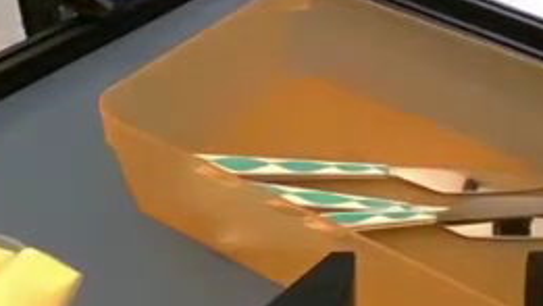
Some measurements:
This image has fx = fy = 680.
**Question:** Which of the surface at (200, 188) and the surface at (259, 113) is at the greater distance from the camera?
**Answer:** surface at (259, 113)

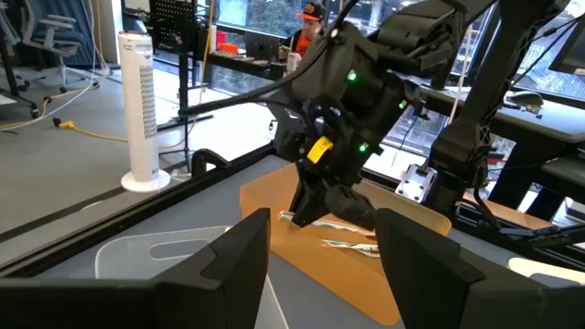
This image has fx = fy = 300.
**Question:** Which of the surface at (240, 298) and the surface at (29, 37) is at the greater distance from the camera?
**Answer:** surface at (29, 37)

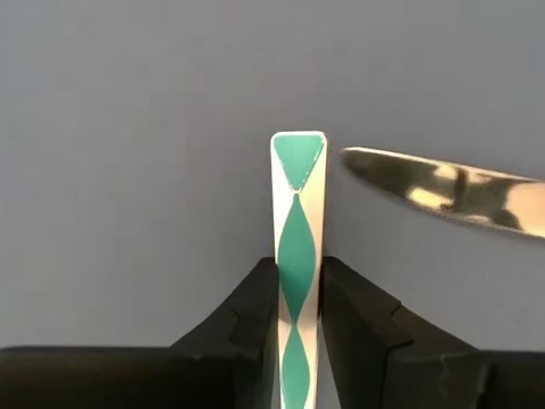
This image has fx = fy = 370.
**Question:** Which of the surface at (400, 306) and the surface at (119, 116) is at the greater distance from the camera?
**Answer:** surface at (119, 116)

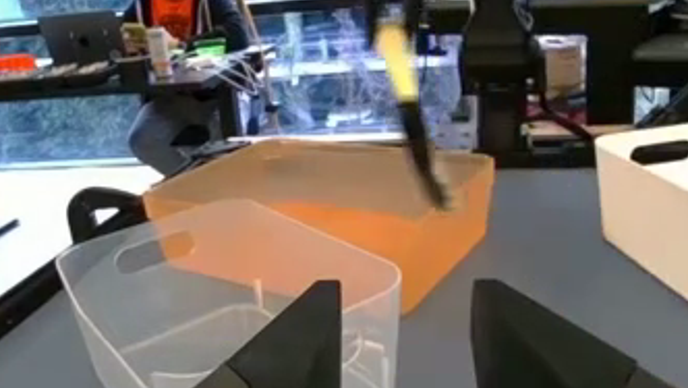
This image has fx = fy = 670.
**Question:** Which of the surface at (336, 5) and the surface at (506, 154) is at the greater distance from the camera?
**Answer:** surface at (336, 5)

